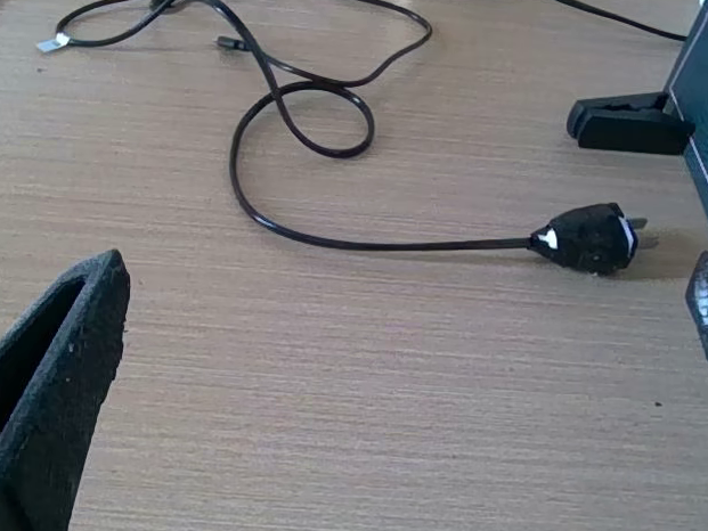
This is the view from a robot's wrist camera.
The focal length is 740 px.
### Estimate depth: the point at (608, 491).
It's roughly 255 mm from the lens.

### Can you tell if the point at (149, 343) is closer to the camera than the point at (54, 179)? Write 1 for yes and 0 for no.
1

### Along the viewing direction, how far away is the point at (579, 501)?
Roughly 251 mm from the viewpoint.

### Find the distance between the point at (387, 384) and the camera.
That's 280 mm.

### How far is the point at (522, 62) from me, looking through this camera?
Around 445 mm.

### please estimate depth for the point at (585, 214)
Estimated at 318 mm.

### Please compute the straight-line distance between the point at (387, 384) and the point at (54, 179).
~189 mm

